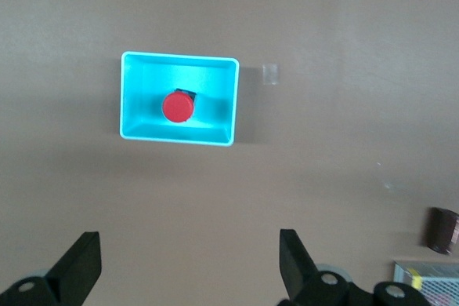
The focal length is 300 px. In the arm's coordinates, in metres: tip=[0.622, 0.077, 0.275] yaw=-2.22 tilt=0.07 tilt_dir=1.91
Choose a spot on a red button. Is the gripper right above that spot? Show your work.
Red button: pixel (178, 107)
Where the gripper would land: (209, 145)
Error right in the image ≈ -0.037 m
Error up in the image ≈ 0.051 m
Image right, in the arm's axes = (cos(yaw), sin(yaw)) = (cos(-2.22), sin(-2.22)) = (-0.605, -0.797)
Image up, in the arm's axes = (-sin(yaw), cos(yaw)) = (0.797, -0.605)
Move = error right * image right + error up * image up = -0.037 * (-0.605, -0.797) + 0.051 * (0.797, -0.605) = (0.063, -0.001) m
New position = tip + move = (0.622, 0.077) + (0.063, -0.001) = (0.685, 0.076) m
Length of the move = sqrt(0.063^2 + (-0.001)^2) = 0.063 m
Lined up (within 0.02 m)? 0.063 >= 0.02, so no
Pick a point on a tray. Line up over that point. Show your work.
Tray: pixel (146, 119)
Where the gripper would land: (209, 145)
Error right in the image ≈ -0.098 m
Error up in the image ≈ 0.025 m
Image right, in the arm's axes = (cos(yaw), sin(yaw)) = (cos(-2.22), sin(-2.22)) = (-0.605, -0.797)
Image up, in the arm's axes = (-sin(yaw), cos(yaw)) = (0.797, -0.605)
Move = error right * image right + error up * image up = -0.098 * (-0.605, -0.797) + 0.025 * (0.797, -0.605) = (0.079, 0.063) m
New position = tip + move = (0.622, 0.077) + (0.079, 0.063) = (0.701, 0.140) m
Length of the move = sqrt(0.079^2 + 0.063^2) = 0.101 m
Already lined up (within 0.02 m)? 0.101 >= 0.02, so no
